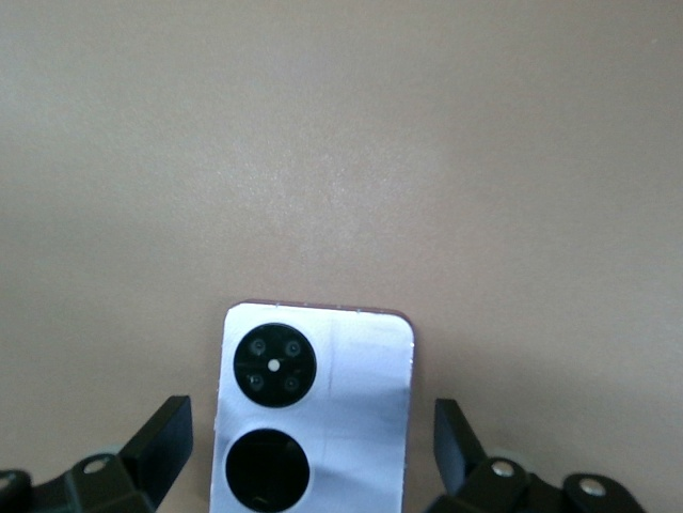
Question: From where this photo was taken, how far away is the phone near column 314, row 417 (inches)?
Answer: 6.3 in

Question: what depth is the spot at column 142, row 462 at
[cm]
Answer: 11.4 cm

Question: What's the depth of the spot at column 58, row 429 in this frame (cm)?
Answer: 18.0 cm

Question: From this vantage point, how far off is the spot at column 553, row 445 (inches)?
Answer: 6.5 in

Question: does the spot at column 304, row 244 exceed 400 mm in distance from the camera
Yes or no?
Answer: no

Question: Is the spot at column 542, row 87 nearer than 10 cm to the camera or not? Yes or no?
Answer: no

